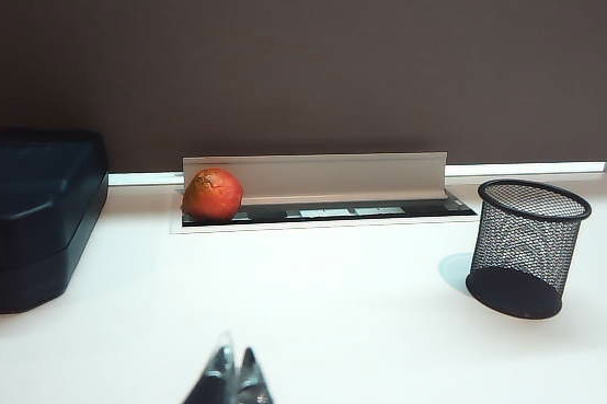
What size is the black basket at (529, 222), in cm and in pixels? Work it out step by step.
True span ≈ 12.7 cm
Opposite edges: (515, 316), (537, 183)
Span in pixels = √((537 - 515)² + (316 - 183)²) = 135 px
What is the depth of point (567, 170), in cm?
81.5
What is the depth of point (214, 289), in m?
0.459
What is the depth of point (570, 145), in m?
0.773
